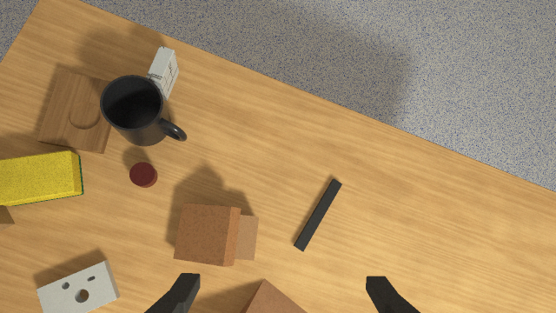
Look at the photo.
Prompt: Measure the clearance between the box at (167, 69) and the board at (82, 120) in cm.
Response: 4.8cm

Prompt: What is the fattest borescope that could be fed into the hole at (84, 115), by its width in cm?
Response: 4.1cm

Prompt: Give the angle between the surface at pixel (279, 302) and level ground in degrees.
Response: 32°

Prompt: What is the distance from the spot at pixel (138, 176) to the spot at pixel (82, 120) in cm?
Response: 11.8cm

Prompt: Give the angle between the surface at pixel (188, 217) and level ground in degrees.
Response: 31°

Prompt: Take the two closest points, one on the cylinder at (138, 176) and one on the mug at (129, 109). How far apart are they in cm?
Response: 2.8cm

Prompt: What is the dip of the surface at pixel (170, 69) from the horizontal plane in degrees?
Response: 89°

